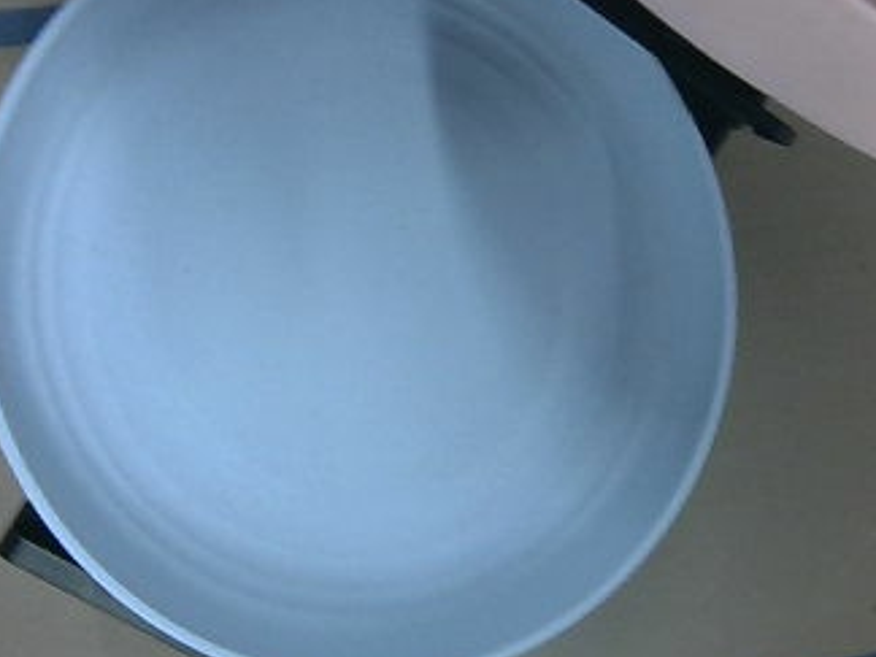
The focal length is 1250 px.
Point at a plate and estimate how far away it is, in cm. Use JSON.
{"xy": [352, 255], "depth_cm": 35.5}
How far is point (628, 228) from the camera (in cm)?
36.1
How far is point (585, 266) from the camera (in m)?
0.364
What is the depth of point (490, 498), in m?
0.357
